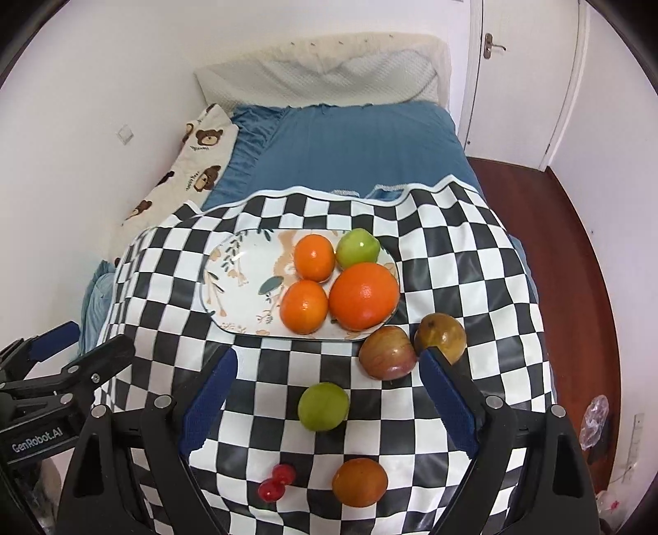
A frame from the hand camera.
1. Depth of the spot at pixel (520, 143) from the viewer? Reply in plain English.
50.7 in or so.
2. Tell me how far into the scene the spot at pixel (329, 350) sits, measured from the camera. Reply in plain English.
Roughly 12.1 in.
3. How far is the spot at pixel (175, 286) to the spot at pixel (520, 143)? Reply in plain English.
Best guess: 85.5 in.
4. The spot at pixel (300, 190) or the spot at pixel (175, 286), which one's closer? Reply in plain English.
The spot at pixel (175, 286), by the look of it.
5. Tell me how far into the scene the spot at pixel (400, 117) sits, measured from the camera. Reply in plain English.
I'd estimate 42.4 in.
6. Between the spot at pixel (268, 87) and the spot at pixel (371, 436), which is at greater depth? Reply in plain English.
The more distant is the spot at pixel (268, 87).
